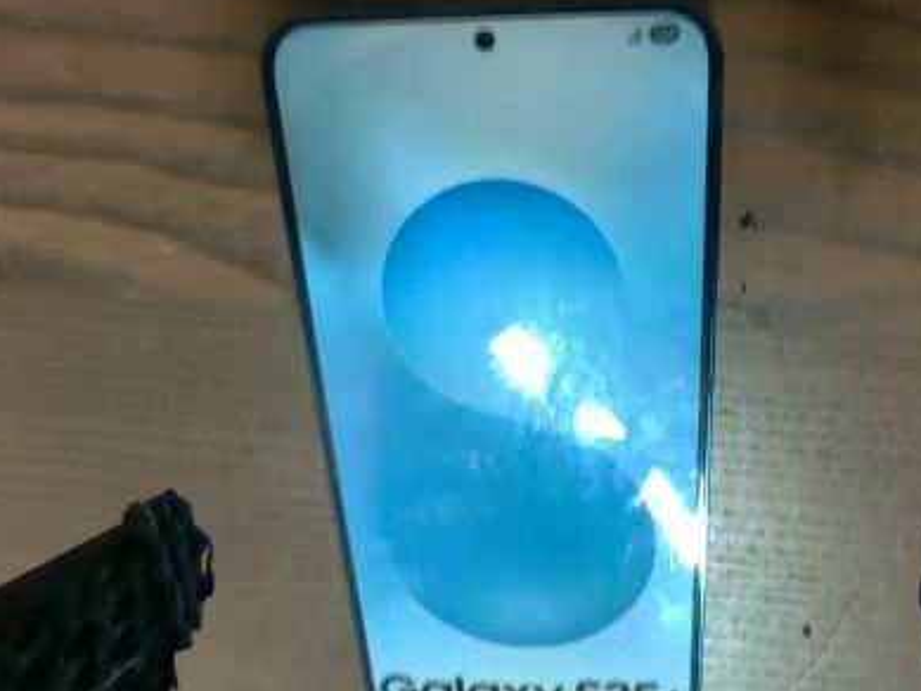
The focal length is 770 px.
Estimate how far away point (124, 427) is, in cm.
16.1
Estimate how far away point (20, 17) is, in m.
0.133
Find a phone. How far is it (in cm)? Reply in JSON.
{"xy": [496, 138], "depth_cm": 12.7}
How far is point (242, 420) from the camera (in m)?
0.159
